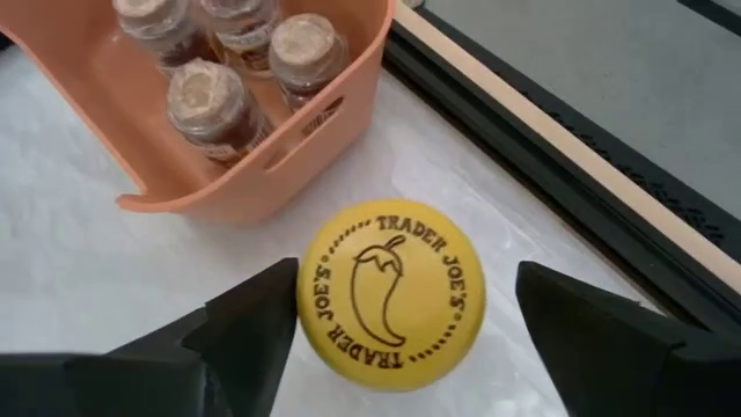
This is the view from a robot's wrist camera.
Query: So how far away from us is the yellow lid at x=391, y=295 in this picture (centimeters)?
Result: 8.9 centimeters
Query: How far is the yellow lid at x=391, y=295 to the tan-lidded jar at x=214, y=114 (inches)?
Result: 5.1 inches
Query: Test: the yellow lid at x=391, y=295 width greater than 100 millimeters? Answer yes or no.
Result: no
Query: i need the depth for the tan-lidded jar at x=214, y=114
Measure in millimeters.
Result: 170 millimeters
